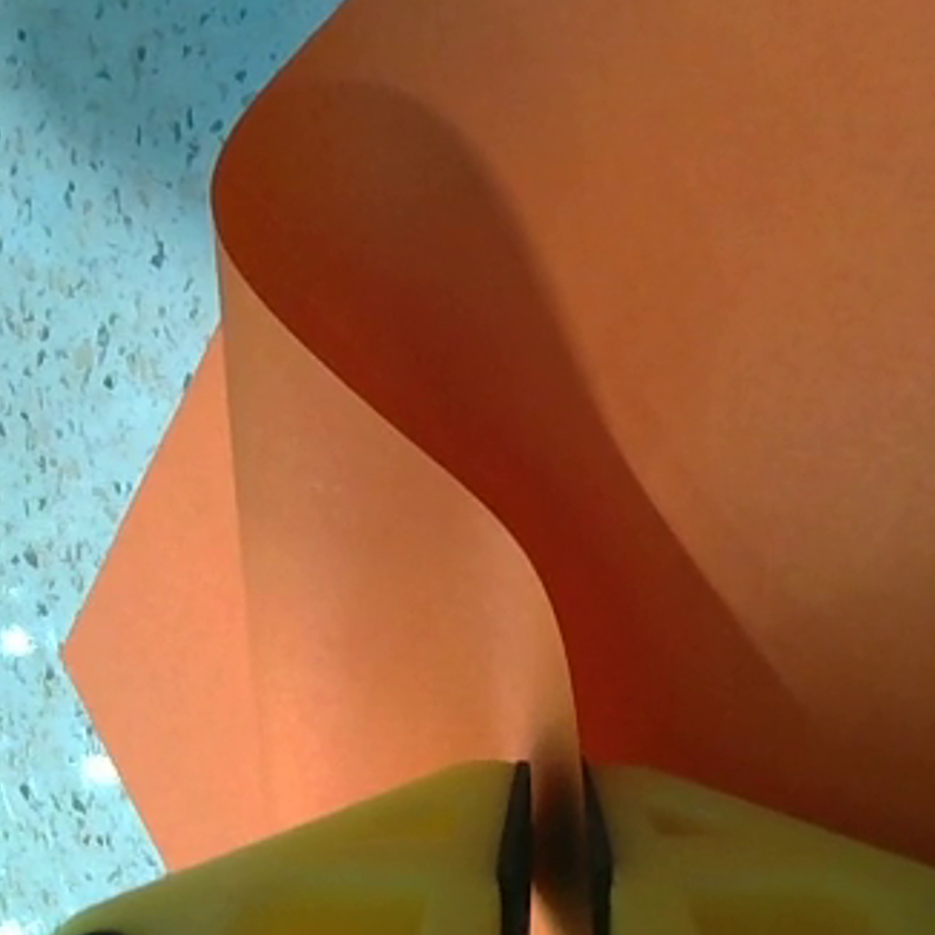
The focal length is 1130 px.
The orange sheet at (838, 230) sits 53 mm from the gripper's fingertips.
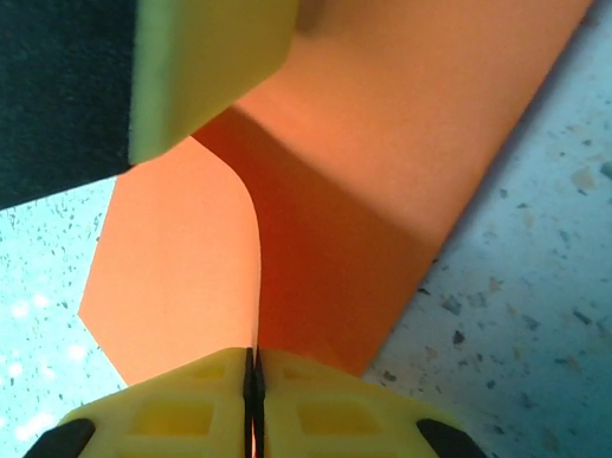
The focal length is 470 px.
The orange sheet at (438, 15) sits 75 mm from the gripper's fingertips.
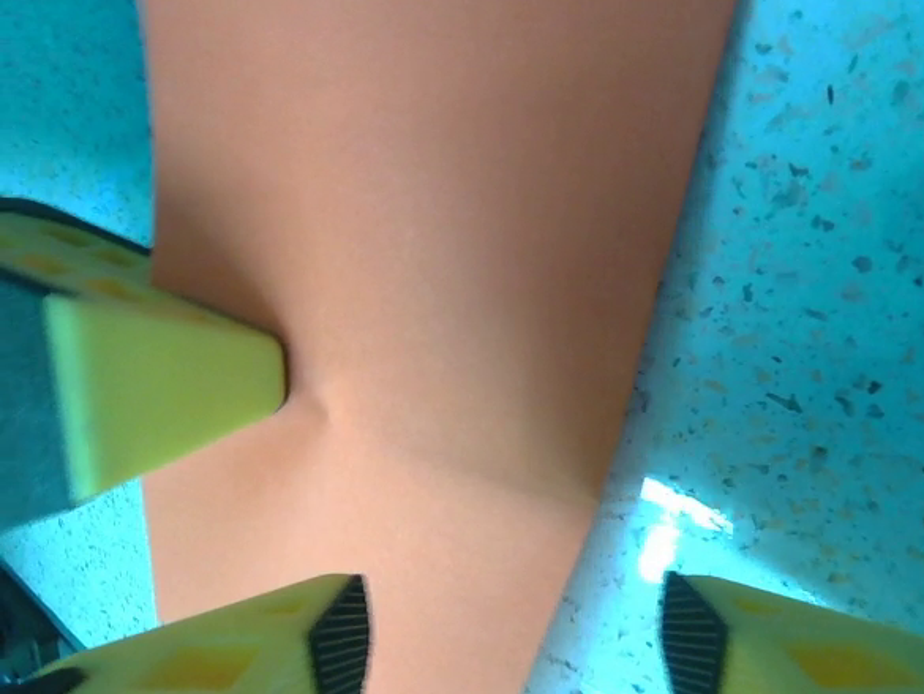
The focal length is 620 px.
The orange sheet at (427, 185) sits 74 mm from the gripper's fingertips.
